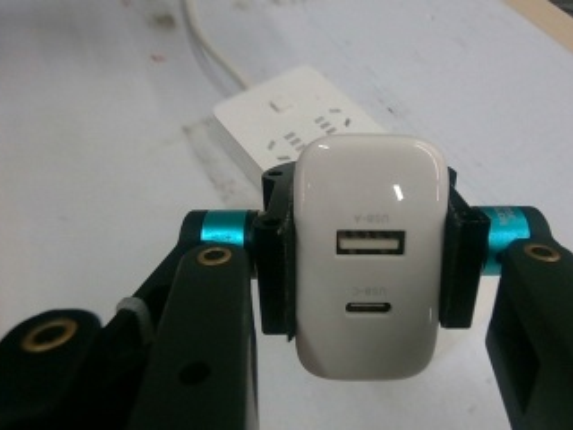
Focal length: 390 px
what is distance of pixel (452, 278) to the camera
Close to 3.4 inches.
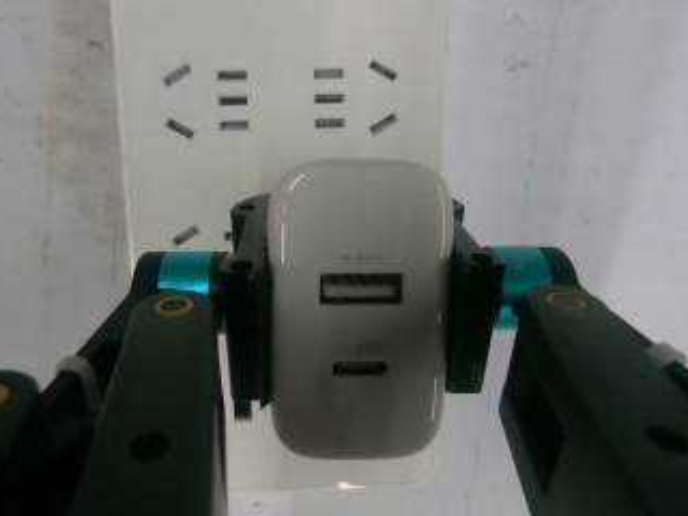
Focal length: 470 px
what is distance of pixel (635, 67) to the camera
Close to 6.2 inches.
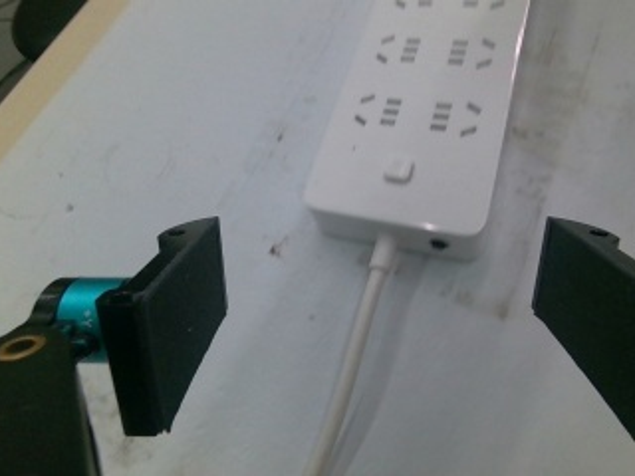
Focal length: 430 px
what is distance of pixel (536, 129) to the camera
Close to 8.8 inches.
